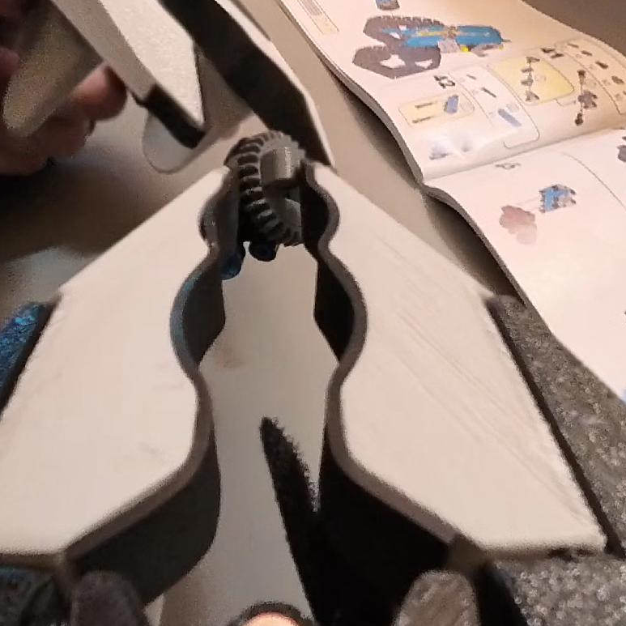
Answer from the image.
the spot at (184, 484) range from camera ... 0.071 metres
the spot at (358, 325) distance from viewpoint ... 0.092 metres
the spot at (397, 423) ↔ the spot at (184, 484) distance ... 0.025 metres
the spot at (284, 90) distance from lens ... 0.187 metres
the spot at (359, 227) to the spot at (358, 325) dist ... 0.024 metres
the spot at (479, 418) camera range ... 0.079 metres
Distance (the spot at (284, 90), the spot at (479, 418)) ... 0.136 metres
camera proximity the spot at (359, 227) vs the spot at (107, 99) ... The spot at (359, 227)
